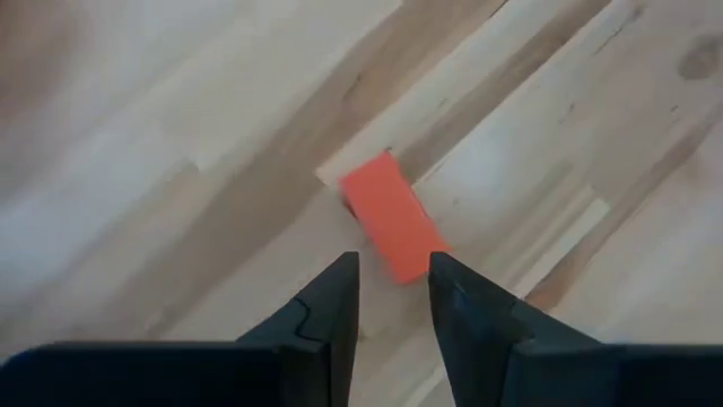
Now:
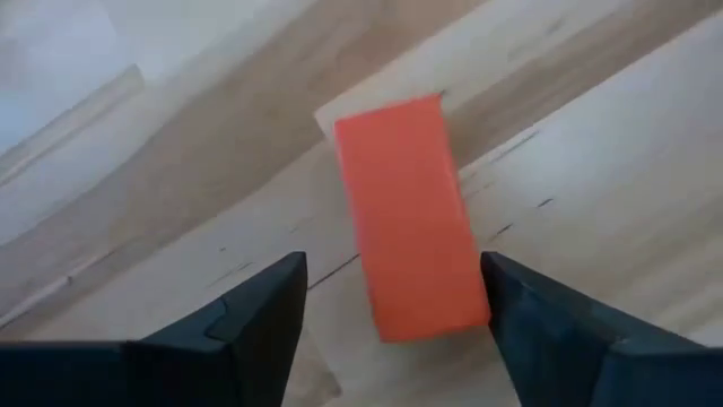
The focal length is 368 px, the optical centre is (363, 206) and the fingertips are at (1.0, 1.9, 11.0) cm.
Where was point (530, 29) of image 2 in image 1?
[431, 104]
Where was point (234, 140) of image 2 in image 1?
[267, 196]
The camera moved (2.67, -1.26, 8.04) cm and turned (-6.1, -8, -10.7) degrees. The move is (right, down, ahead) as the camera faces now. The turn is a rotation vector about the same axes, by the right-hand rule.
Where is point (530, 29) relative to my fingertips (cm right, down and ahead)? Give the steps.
In image 1: (431, 104)
Lens distortion: small
Without the rotation = (431, 104) rotated by (6.1, 8, 10.7) degrees = (512, 76)
Disparity in y = 76 - 29 = 47 px
Pixels from centre = 76 - 206 = -130 px
Depth = (focal length · move down - pixels from centre · move ahead) / disparity = (368 · (-1.26) - (-130) · 8.04) / 47 = (-463.68 - (-1045.2)) / 47 = 581.52 / 47 = 12.4 cm
Right of the camera = (x - centre x) · depth / focal length = (530 - 363) · 12.4 / 368 = 5.6 cm
Down from the camera = (y - centre y) · depth / focal length = (29 - 206) · 12.4 / 368 = -6.0 cm
Offset = (right, down, depth) - fingertips = (5.6, -6.0, 12.4) - (1.0, 1.9, 11.0) = (4.6, -7.9, 1.4) cm
Between the fingers? no
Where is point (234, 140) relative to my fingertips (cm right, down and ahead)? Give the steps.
In image 1: (267, 196)
Lens distortion: small
Without the rotation = (267, 196) rotated by (6.1, 8, 10.7) degrees = (326, 145)
Disparity in x = 326 - 234 = 92 px
Pixels from centre = 326 - 363 = -37 px
Depth = (focal length · move right - pixels from centre · move ahead) / disparity = (368 · 2.67 - (-37) · 8.04) / 92 = (982.56 - (-297.48)) / 92 = 1280.04 / 92 = 13.9 cm
Right of the camera = (x - centre x) · depth / focal length = (234 - 363) · 13.9 / 368 = -4.9 cm
Down from the camera = (y - centre y) · depth / focal length = (140 - 206) · 13.9 / 368 = -2.5 cm
Offset = (right, down, depth) - fingertips = (-4.9, -2.5, 13.9) - (1.0, 1.9, 11.0) = (-5.9, -4.4, 2.9) cm
Between the fingers? no
